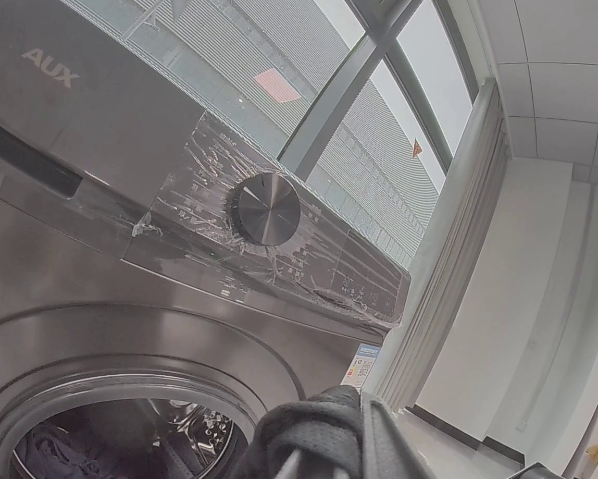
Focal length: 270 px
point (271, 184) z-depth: 0.2 metres
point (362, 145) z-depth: 1.3 metres
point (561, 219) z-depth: 1.8 metres
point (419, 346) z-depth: 1.7 metres
